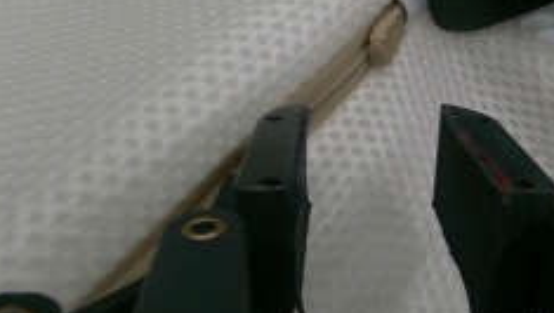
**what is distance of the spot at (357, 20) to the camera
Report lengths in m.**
I'd estimate 0.131 m.

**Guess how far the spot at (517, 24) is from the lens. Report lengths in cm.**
I'd say 15.4 cm.

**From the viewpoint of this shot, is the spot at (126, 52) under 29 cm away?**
yes

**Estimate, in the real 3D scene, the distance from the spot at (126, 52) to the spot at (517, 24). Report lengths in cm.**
The distance is about 12.1 cm.

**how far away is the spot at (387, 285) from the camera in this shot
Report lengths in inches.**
4.3 in.

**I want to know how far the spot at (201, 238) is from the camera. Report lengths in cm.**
The depth is 6.7 cm.

